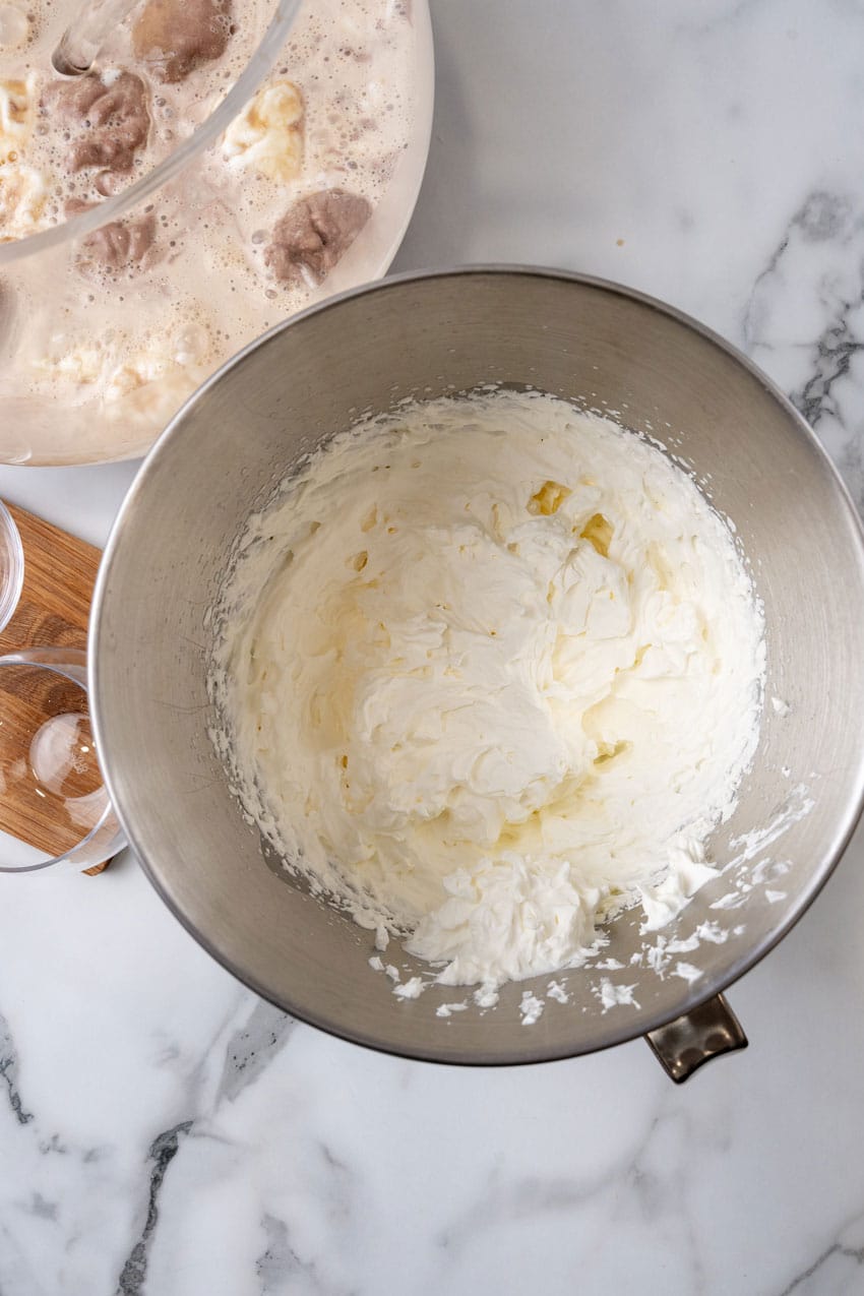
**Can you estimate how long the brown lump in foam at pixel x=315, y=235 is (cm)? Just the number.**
3.4

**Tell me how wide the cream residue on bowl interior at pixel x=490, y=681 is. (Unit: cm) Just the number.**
17.2

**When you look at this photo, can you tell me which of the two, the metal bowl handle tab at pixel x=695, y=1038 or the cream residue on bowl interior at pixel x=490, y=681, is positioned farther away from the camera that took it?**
cream residue on bowl interior

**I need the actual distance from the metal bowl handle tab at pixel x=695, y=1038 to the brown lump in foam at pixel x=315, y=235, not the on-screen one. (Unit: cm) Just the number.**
25.7

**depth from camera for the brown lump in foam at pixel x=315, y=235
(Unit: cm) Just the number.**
42.2

